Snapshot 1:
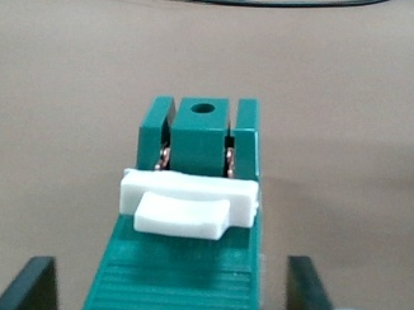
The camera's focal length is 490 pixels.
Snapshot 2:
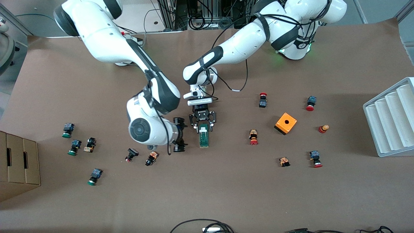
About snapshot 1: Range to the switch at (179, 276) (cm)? 13.1
